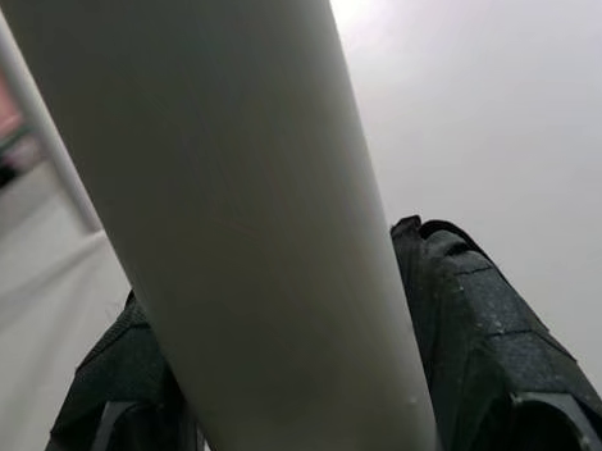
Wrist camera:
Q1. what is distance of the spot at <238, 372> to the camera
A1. 6.1 centimeters

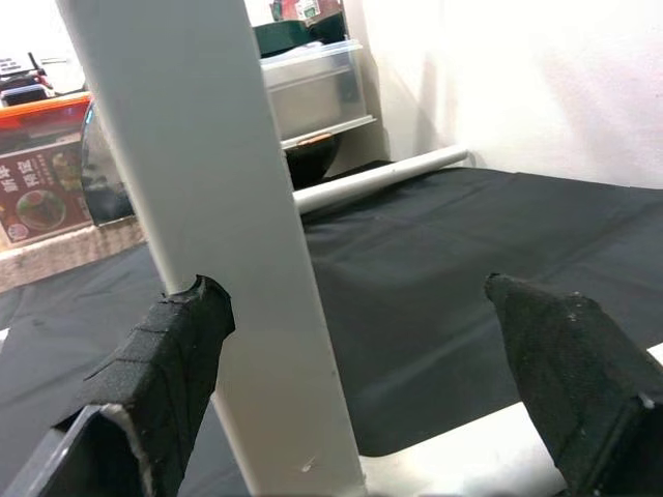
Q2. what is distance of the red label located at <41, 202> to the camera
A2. 93.6 centimeters

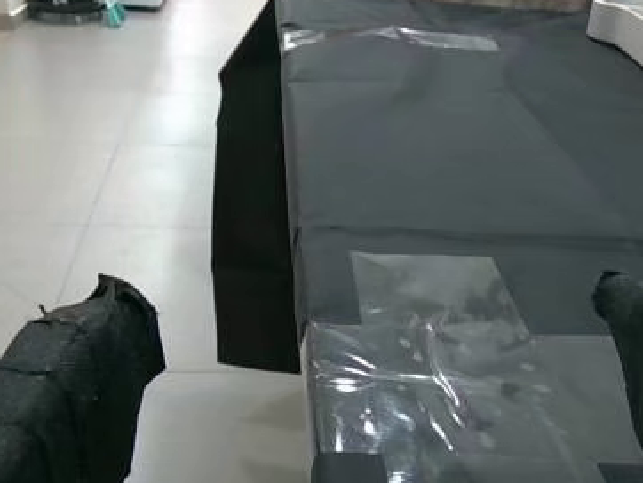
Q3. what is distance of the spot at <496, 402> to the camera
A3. 20.5 centimeters

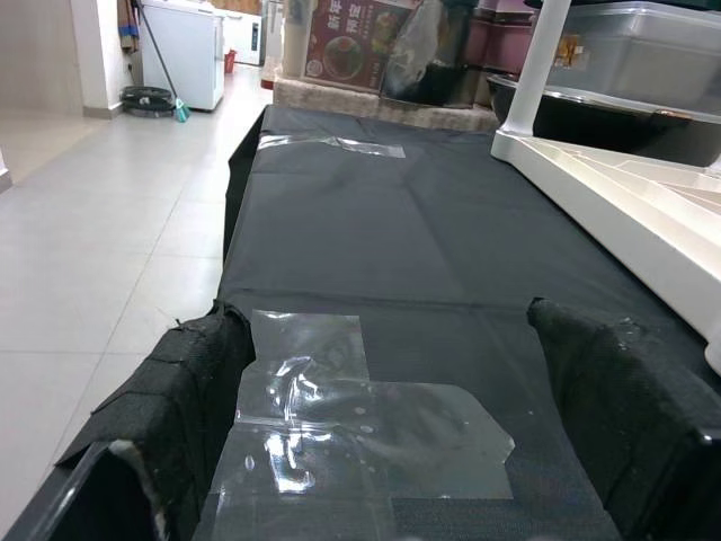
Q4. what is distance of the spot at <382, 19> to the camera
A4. 101.7 centimeters

